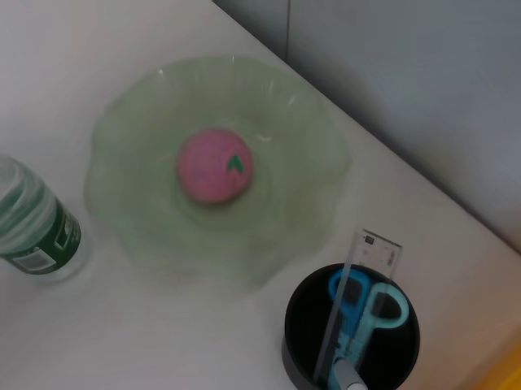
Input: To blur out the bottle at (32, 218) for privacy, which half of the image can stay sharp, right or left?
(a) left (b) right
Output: (b) right
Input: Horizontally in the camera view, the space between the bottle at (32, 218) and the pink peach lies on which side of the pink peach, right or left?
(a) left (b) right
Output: (a) left
